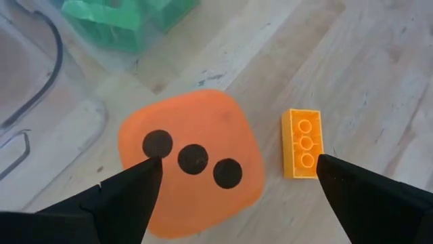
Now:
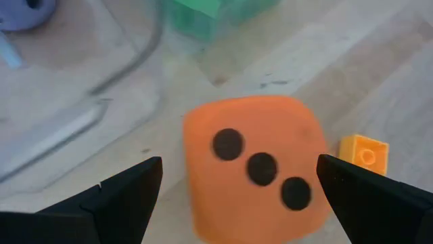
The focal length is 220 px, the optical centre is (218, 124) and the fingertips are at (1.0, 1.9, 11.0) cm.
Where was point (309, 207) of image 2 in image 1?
[242, 182]
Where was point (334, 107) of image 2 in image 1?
[270, 88]
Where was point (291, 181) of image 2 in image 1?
[221, 163]
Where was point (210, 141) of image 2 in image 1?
[141, 145]
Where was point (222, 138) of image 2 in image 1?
[151, 140]
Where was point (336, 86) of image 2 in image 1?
[268, 69]
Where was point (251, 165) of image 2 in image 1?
[182, 158]
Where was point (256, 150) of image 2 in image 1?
[184, 143]
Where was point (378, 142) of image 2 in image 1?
[311, 111]
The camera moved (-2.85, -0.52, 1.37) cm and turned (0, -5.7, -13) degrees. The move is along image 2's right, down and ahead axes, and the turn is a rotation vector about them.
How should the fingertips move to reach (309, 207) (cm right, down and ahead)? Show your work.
In image 1: (242, 182)
Lens distortion: small
Without the rotation = (242, 182) rotated by (0, 5.7, 13) degrees = (250, 189)
Parallax in x = 250 - 309 = -59 px
Pixels from centre = 250 - 218 = 32 px
Depth = (focal length * move right - pixels from centre * move ahead) / parallax = (220 * (-2.85) - 32 * 1.37) / (-59) = (-627 - 43.84) / (-59) = -670.84 / (-59) = 11.4 cm
Right of the camera = (x - centre x) * depth / focal length = (309 - 218) * 11.4 / 220 = 4.7 cm
Down from the camera = (y - centre y) * depth / focal length = (207 - 124) * 11.4 / 220 = 4.3 cm
From the fingertips = (right, down, depth) - fingertips = (4.7, 4.3, 11.4) - (1.0, 1.9, 11.0) = (3.7, 2.4, 0.4) cm
Between the fingers? no
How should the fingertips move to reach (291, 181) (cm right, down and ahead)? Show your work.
In image 1: (221, 163)
Lens distortion: small
Without the rotation = (221, 163) rotated by (0, 5.7, 13) degrees = (234, 165)
Parallax in x = 234 - 291 = -57 px
Pixels from centre = 234 - 218 = 16 px
Depth = (focal length * move right - pixels from centre * move ahead) / parallax = (220 * (-2.85) - 16 * 1.37) / (-57) = (-627 - 21.92) / (-57) = -648.92 / (-57) = 11.4 cm
Right of the camera = (x - centre x) * depth / focal length = (291 - 218) * 11.4 / 220 = 3.8 cm
Down from the camera = (y - centre y) * depth / focal length = (181 - 124) * 11.4 / 220 = 3.0 cm
From the fingertips = (right, down, depth) - fingertips = (3.8, 3.0, 11.4) - (1.0, 1.9, 11.0) = (2.8, 1.1, 0.4) cm
Between the fingers? maybe
